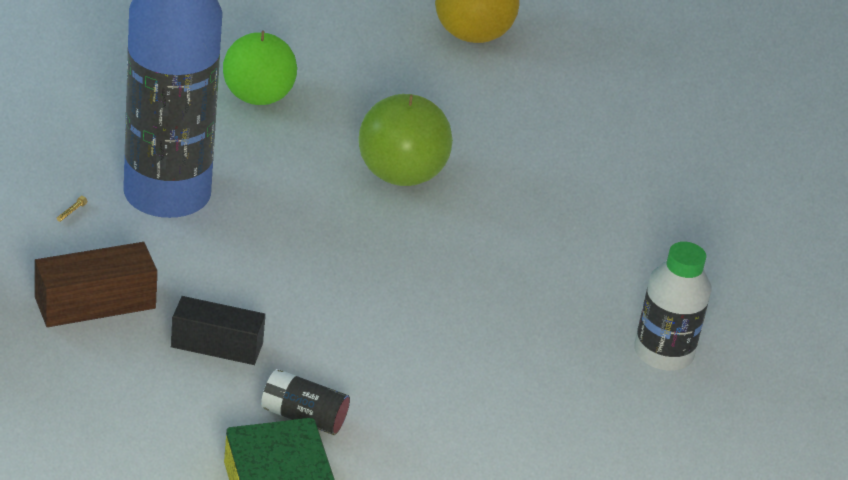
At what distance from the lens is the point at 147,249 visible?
1.781 metres

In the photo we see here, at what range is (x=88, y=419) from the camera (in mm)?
1682

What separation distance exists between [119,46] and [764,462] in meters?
0.742

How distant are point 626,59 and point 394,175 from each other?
342mm

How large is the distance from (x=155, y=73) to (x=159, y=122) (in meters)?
0.048

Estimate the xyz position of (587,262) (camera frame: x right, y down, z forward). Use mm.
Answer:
(141, 19, 1896)

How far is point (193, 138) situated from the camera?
1.834 metres

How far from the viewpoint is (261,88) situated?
6.505 ft

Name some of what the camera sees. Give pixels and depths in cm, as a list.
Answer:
- block (217, 330): 173.2 cm

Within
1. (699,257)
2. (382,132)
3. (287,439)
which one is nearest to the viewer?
(287,439)

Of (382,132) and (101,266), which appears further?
(382,132)

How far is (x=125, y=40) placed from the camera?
2075 millimetres

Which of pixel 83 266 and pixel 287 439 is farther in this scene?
pixel 83 266

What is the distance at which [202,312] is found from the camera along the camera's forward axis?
1.740 meters

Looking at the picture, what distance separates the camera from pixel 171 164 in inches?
72.55

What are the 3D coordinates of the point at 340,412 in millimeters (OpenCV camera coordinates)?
(-64, 133, 1686)

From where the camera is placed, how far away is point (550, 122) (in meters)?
2.049

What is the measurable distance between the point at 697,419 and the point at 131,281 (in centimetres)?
46.7
